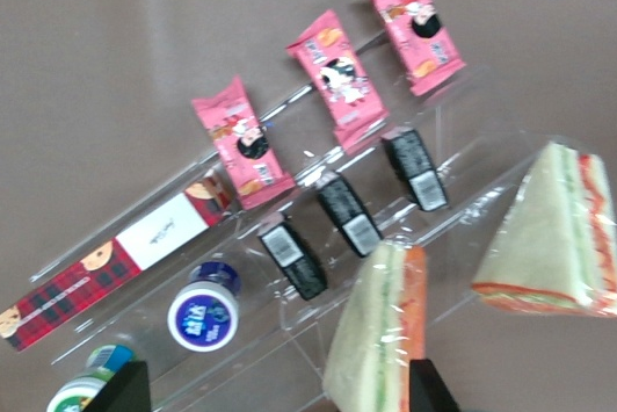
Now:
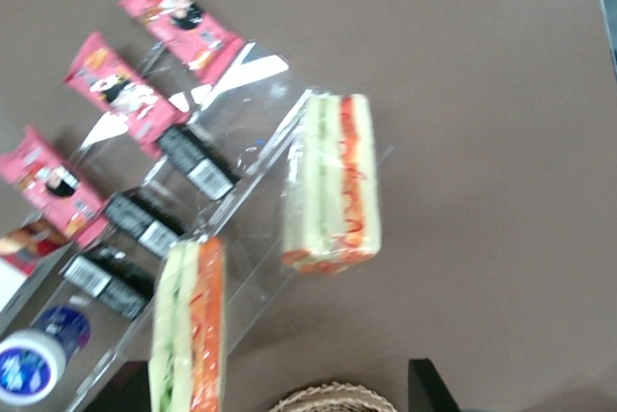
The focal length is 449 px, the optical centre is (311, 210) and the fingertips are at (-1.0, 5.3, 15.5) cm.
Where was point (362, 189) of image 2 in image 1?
[611, 251]
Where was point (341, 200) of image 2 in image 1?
[595, 256]
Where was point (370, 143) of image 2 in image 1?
[612, 207]
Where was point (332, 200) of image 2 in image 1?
[589, 254]
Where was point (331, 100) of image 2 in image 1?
[569, 153]
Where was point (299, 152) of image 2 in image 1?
[530, 194]
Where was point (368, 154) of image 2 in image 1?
[612, 218]
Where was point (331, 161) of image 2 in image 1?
[582, 215]
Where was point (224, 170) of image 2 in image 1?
[440, 184]
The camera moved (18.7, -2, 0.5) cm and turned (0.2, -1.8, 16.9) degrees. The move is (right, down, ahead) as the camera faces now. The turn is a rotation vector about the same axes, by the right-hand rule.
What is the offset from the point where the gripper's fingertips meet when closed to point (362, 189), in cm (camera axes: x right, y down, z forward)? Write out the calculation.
In image 1: (611, 251)
Lens distortion: small
With the camera's turn undone = (611, 251) rotated by (-0.2, 1.8, -16.9) degrees = (631, 160)
Parallax in x = 631 - 362 = 269 px
Pixels from centre = 631 - 311 = 320 px
Depth = (focal length · move right - pixels from centre · move ahead) / parallax = (449 · 18.7 - 320 · 0.5) / 269 = (8396.3 - 160) / 269 = 8236.3 / 269 = 30.6 cm
Right of the camera = (x - centre x) · depth / focal length = (362 - 311) · 30.6 / 449 = 3.5 cm
Down from the camera = (y - centre y) · depth / focal length = (189 - 210) · 30.6 / 449 = -1.4 cm
From the fingertips = (right, down, depth) - fingertips = (3.5, -1.4, 30.6) - (-1.0, 5.3, 15.5) = (4.5, -6.7, 15.1) cm
Between the fingers? no
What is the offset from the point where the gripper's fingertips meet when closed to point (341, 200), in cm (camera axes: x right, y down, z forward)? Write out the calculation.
In image 1: (595, 256)
Lens distortion: small
With the camera's turn undone = (595, 256) rotated by (-0.2, 1.8, -16.9) degrees = (616, 170)
Parallax in x = 616 - 341 = 275 px
Pixels from centre = 616 - 311 = 305 px
Depth = (focal length · move right - pixels from centre · move ahead) / parallax = (449 · 18.7 - 305 · 0.5) / 275 = (8396.3 - 152.5) / 275 = 8243.8 / 275 = 30.0 cm
Right of the camera = (x - centre x) · depth / focal length = (341 - 311) · 30.0 / 449 = 2.0 cm
Down from the camera = (y - centre y) · depth / focal length = (200 - 210) · 30.0 / 449 = -0.7 cm
From the fingertips = (right, down, depth) - fingertips = (2.0, -0.7, 30.0) - (-1.0, 5.3, 15.5) = (3.0, -6.0, 14.5) cm
Between the fingers? no
